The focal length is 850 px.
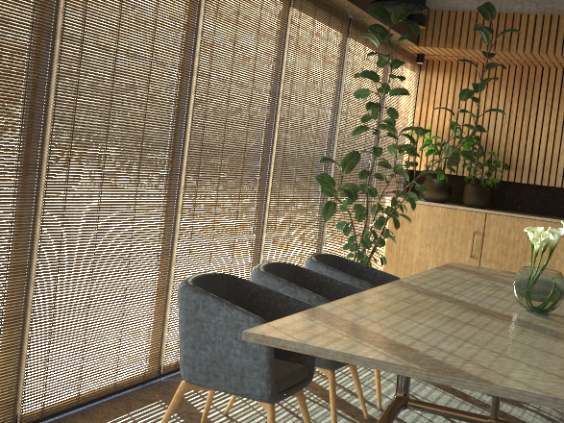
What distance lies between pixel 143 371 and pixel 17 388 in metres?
1.23

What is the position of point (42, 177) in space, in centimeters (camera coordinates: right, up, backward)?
(-126, 18, -449)

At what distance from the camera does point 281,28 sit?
22.7 feet

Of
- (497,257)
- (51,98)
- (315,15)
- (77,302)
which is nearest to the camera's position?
(51,98)

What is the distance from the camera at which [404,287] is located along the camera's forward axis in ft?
17.0

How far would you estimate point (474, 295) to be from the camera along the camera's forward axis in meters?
5.21

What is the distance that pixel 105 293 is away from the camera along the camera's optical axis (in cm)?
513

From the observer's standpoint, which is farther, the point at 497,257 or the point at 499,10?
the point at 497,257

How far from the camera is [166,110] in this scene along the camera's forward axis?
548cm

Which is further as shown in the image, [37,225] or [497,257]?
[497,257]

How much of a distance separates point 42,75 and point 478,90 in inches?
191

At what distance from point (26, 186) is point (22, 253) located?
13.6 inches

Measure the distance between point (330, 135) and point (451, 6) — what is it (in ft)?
7.82

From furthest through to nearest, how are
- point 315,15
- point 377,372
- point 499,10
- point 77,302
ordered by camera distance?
point 499,10 → point 315,15 → point 377,372 → point 77,302

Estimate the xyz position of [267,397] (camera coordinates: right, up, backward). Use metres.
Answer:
(-0.07, -0.91, -4.21)

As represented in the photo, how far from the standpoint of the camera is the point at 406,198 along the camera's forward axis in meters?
8.93

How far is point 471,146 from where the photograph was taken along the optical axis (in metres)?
10.4

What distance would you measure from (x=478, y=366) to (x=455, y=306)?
145cm

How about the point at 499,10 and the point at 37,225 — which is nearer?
the point at 37,225

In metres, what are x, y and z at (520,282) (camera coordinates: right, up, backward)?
(1.33, -0.39, -4.79)

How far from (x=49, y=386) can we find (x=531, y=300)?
2.72 meters

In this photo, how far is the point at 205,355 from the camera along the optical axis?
14.2 ft

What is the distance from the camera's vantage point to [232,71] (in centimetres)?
623
